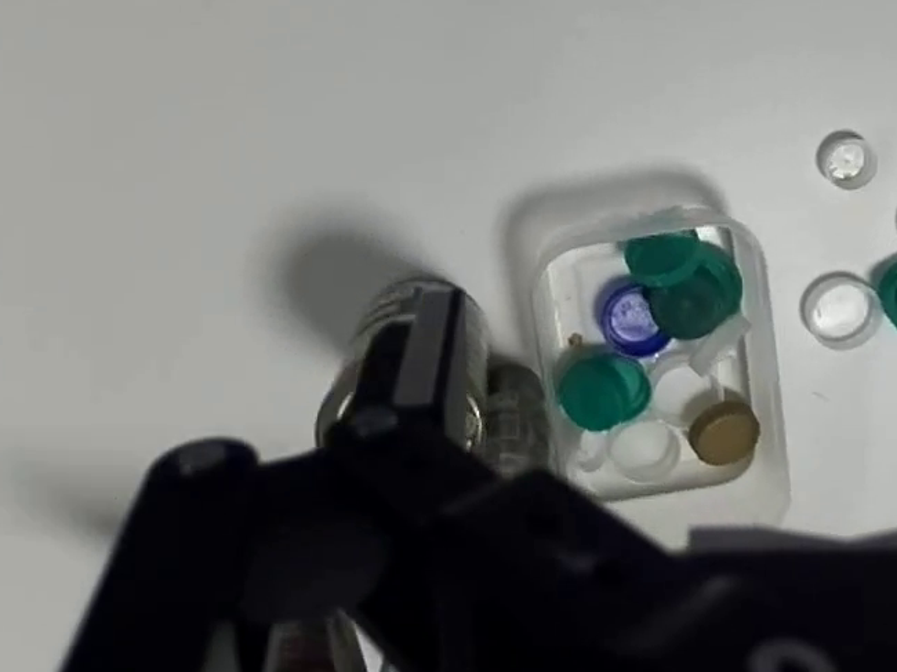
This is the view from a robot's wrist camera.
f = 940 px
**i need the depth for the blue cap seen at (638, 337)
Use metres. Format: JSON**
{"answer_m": 0.507}

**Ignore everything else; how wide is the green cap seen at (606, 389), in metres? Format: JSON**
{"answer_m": 0.048}

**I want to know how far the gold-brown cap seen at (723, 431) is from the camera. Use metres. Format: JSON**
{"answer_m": 0.516}

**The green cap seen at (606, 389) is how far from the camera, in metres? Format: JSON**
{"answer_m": 0.503}

